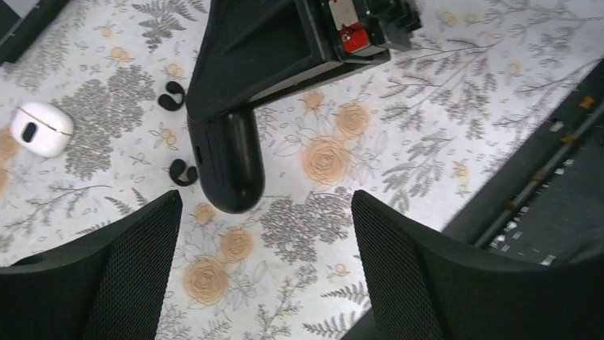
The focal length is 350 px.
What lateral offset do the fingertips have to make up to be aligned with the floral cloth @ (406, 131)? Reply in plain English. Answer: About 11.4 cm right.
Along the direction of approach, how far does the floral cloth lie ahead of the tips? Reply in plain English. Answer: Approx. 11.8 cm.
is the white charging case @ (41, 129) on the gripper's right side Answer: no
